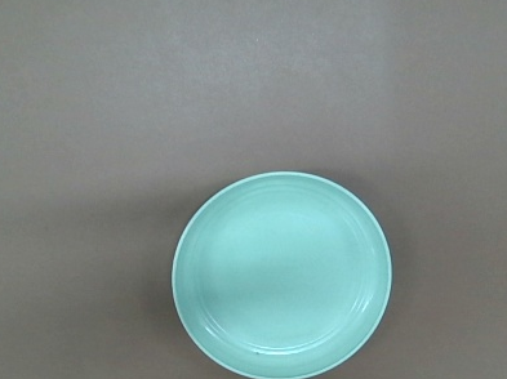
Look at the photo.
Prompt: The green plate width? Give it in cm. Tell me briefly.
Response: Probably around 19.6 centimeters.

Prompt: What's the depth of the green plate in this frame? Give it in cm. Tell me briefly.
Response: Looks like 46.7 centimeters.

